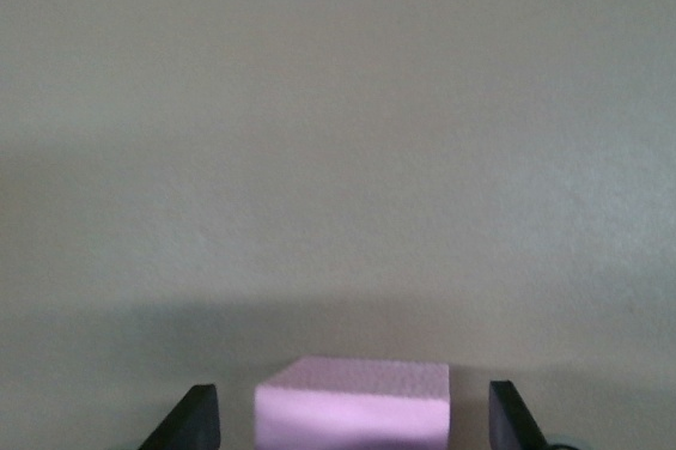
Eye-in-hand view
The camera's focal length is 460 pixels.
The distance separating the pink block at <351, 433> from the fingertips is 0.03 metres.
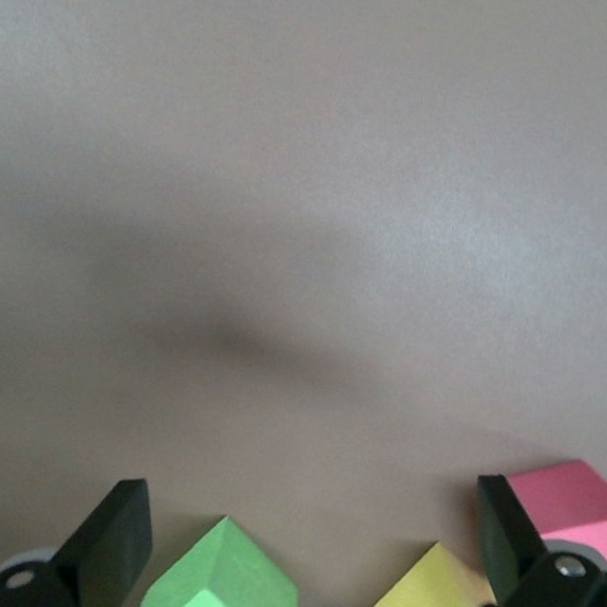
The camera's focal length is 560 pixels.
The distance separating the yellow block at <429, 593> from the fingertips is 0.16 metres.
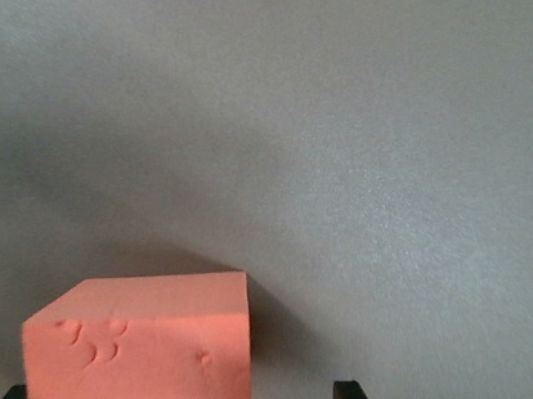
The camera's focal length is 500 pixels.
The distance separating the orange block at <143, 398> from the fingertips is 0.04 metres.
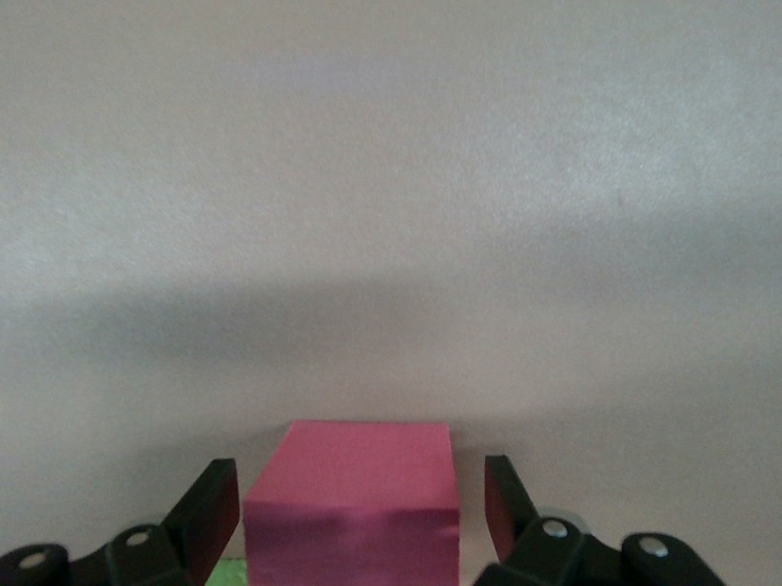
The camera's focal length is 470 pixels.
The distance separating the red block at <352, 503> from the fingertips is 0.04 metres.
